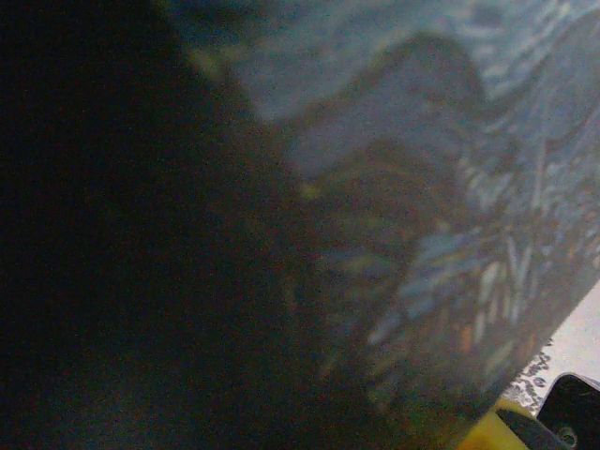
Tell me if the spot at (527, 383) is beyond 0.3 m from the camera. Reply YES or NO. YES.
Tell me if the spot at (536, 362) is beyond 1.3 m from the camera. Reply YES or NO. NO.
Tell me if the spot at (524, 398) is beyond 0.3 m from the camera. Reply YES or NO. YES.
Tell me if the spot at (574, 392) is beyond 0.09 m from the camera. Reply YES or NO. YES.
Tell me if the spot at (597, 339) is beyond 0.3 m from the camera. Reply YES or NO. YES.
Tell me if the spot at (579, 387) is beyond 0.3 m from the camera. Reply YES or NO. NO.
